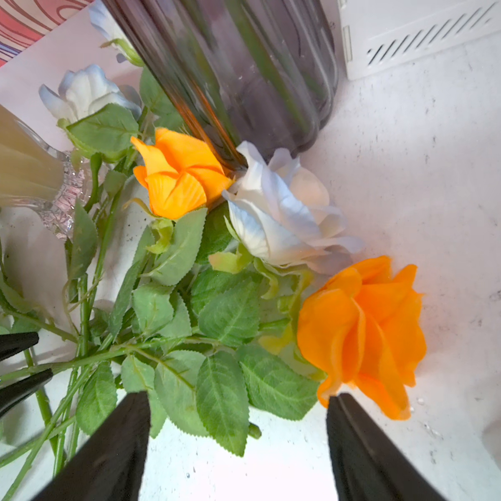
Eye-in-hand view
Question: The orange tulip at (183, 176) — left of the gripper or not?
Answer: yes

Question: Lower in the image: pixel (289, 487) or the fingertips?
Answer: In the image, pixel (289, 487) appears lower than the fingertips.

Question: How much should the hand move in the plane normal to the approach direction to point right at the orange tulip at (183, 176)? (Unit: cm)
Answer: To center the orange tulip at (183, 176) on the tool axis, the gripper moves 3 centimeters to the left and 5 centimeters up.

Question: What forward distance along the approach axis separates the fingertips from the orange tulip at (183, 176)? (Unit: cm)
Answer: About 9 centimeters, forward only.

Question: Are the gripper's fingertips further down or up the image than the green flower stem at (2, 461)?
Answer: In the image, the gripper's fingertips appear further up.

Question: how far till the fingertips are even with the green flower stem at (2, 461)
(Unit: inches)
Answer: About 4 inches.

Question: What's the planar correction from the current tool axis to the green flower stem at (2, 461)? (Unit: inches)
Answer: Move 9 inches to the left and 8 inches down.

